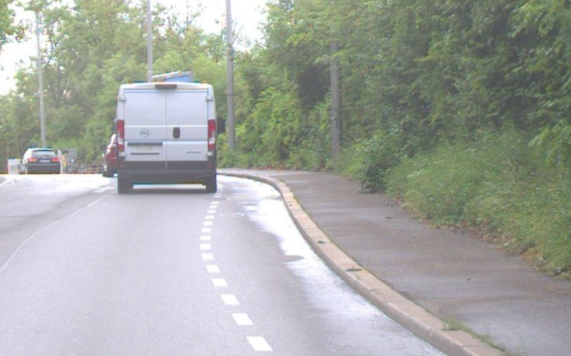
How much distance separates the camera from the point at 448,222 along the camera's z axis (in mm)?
30259

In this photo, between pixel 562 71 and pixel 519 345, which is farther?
pixel 562 71

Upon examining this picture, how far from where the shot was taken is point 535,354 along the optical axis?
14320mm

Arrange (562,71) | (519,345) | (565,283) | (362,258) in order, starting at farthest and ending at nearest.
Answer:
(562,71)
(362,258)
(565,283)
(519,345)

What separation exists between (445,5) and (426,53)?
6.00m

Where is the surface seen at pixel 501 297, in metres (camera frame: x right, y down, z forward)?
(1.67, 0.92, 18.76)

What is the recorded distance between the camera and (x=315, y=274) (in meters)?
23.1

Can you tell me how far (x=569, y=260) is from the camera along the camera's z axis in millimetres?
22414

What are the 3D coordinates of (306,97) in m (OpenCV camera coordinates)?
(0.67, -2.62, 79.38)

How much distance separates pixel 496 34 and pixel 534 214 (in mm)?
5105

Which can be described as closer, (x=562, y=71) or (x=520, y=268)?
(x=520, y=268)

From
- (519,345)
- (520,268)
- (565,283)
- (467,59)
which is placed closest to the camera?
(519,345)

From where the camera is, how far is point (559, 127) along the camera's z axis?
29.0m

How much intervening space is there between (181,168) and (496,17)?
1900 centimetres

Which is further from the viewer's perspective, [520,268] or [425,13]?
[425,13]

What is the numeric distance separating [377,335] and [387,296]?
2.91 metres

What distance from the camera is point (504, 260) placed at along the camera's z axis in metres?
23.5

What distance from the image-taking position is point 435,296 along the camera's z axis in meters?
19.1

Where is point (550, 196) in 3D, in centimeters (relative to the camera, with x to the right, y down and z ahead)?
(274, 19, 2512)

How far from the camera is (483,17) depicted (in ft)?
101

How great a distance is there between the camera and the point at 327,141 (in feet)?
241

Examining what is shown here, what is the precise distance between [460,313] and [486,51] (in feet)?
58.6

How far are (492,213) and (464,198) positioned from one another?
2.05 meters
